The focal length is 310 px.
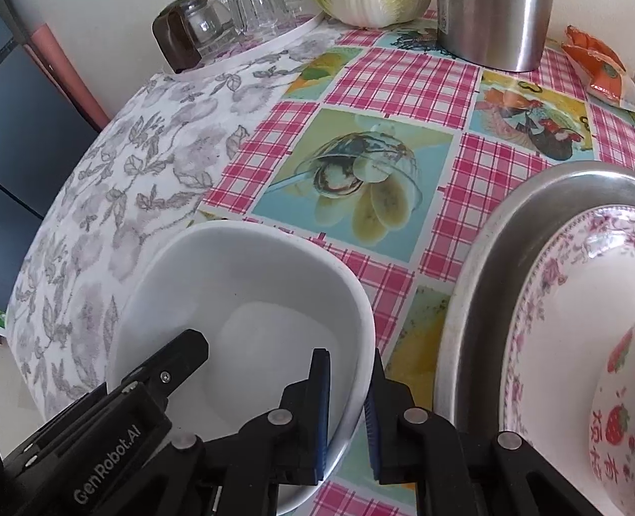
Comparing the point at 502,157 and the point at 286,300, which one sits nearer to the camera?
the point at 286,300

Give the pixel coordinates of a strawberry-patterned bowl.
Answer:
(629, 410)

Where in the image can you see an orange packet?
(594, 59)

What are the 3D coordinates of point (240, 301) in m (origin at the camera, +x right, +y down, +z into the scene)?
(-0.042, 0.023, 0.164)

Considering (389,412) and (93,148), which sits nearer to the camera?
(389,412)

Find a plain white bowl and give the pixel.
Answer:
[252, 295]

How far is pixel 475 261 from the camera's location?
105mm

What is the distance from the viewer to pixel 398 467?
0.06 metres

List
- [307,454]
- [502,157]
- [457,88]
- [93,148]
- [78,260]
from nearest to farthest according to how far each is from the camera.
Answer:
1. [307,454]
2. [502,157]
3. [457,88]
4. [78,260]
5. [93,148]

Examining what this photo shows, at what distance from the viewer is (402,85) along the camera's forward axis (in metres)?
0.24

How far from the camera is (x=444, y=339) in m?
0.10

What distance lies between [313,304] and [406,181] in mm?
109

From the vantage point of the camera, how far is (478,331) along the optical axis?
3.76 inches

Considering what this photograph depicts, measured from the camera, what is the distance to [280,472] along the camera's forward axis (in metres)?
0.06

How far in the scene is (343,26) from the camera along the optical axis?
33.0 cm

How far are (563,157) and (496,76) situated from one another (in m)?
0.12

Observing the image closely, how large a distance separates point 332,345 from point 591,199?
0.497 feet

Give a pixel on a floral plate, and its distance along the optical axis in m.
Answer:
(568, 285), 0.109 m

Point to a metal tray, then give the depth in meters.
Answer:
(484,245), 0.107 meters

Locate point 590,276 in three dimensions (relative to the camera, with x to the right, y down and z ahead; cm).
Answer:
(13.3, 0.6, 10.7)

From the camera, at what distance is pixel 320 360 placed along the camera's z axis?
0.352 ft

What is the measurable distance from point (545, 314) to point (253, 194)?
0.20 metres
